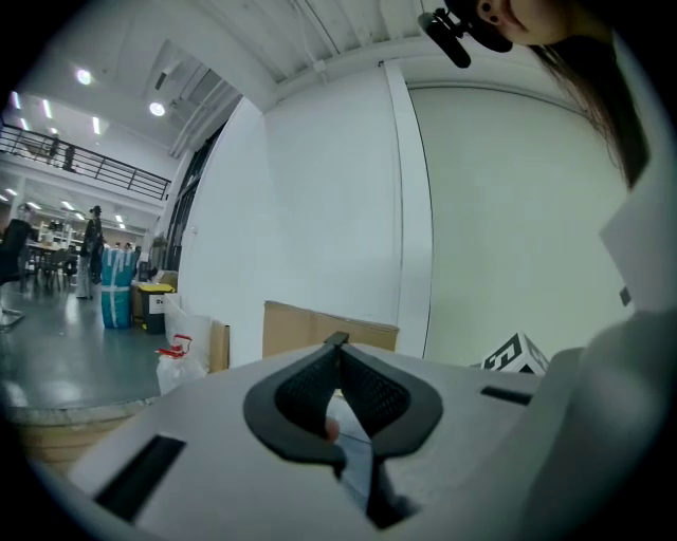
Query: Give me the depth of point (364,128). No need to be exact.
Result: 0.66 meters
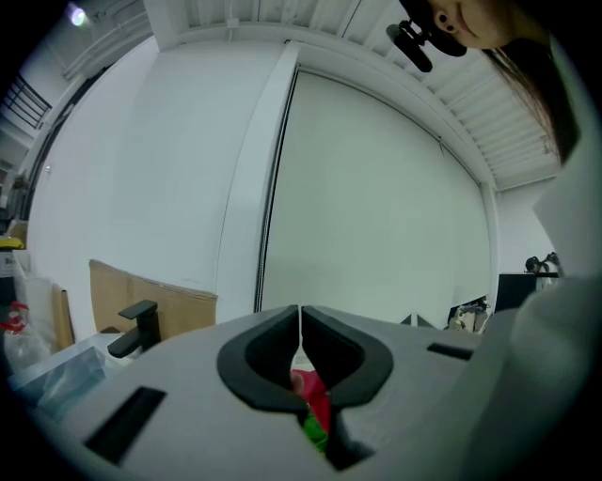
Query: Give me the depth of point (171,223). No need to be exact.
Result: 0.34 meters
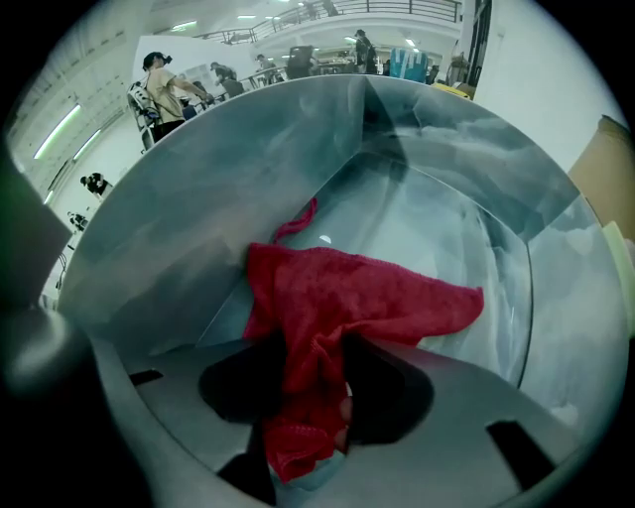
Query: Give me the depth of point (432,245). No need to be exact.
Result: 0.14 meters
